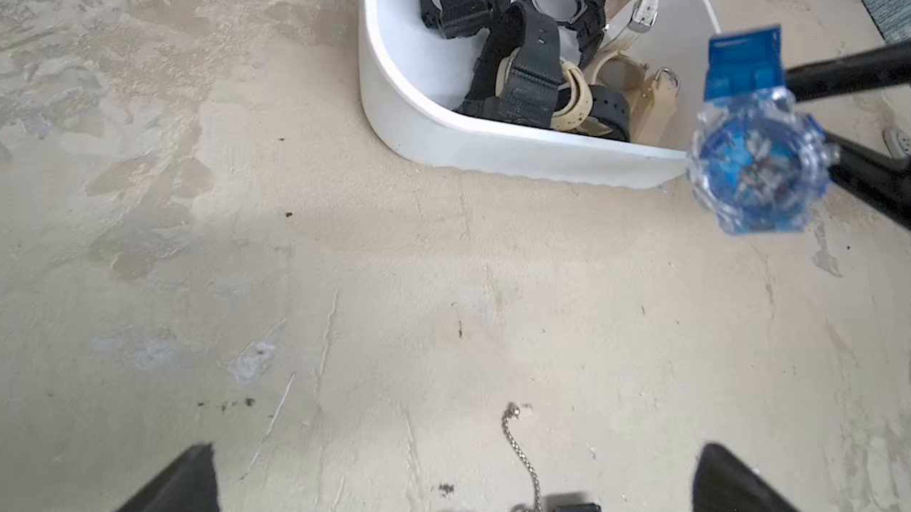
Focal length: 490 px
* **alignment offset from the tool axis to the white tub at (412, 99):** left by 2 cm, up by 3 cm
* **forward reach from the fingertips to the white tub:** 14 cm
